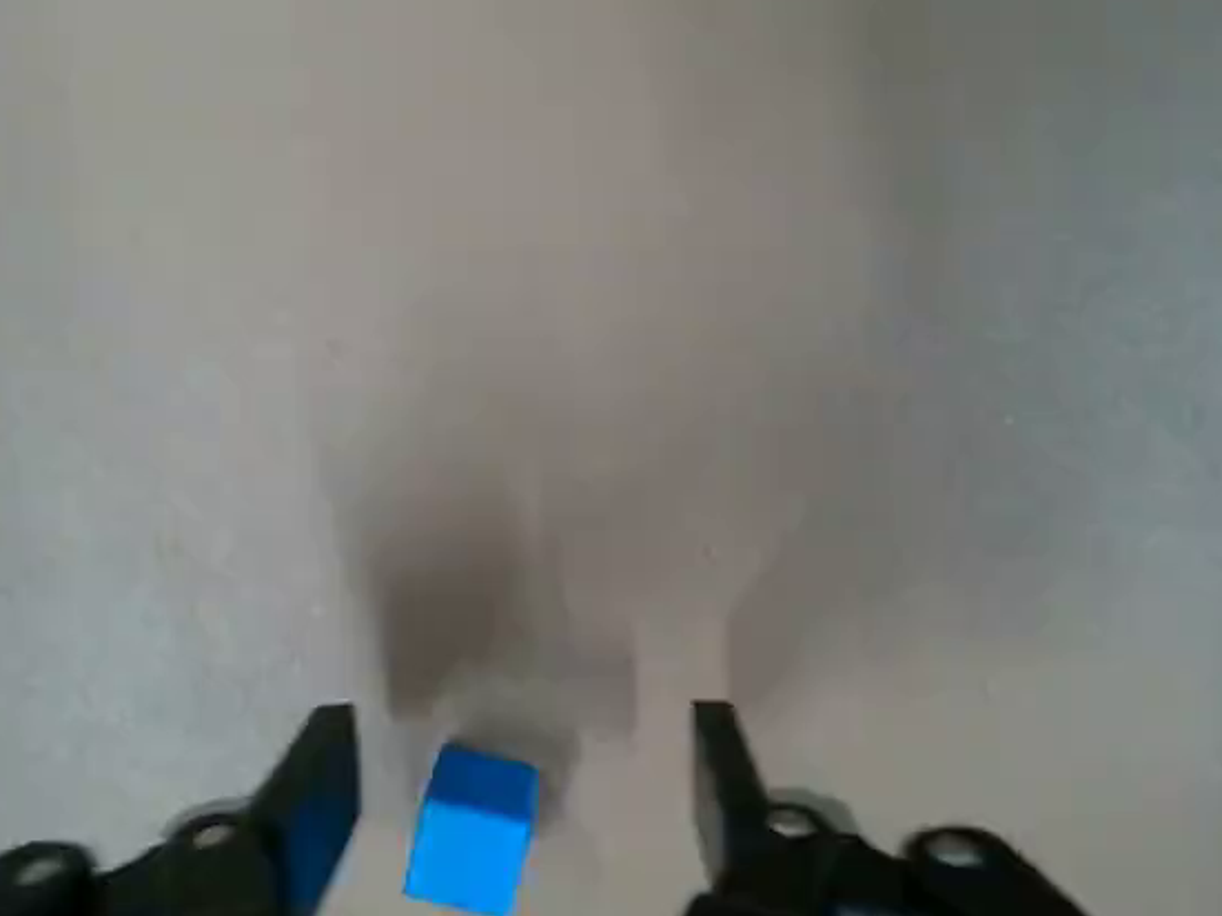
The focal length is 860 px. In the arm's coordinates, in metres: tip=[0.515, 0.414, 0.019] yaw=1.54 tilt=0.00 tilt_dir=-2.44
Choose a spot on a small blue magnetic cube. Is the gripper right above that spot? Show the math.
Small blue magnetic cube: at (477, 806)
Where the gripper would land: (534, 696)
Error right in the image ≈ -0.010 m
Error up in the image ≈ -0.012 m
Image right, in the arm's axes = (cos(yaw), sin(yaw)) = (cos(1.54), sin(1.54)) = (0.031, 1.000)
Image up, in the arm's axes = (-sin(yaw), cos(yaw)) = (-1.000, 0.031)
Move = error right · image right + error up · image up = -0.010 · (0.031, 1.000) + (-0.012) · (-1.000, 0.031) = (0.012, -0.010) m
Target = tip + move = (0.515, 0.414) + (0.012, -0.010) = (0.527, 0.404) m
Length of the move = √(0.012² + (-0.010)²) = 0.016 m
Lined up (within 0.02 m)? 0.016 < 0.02, so yes
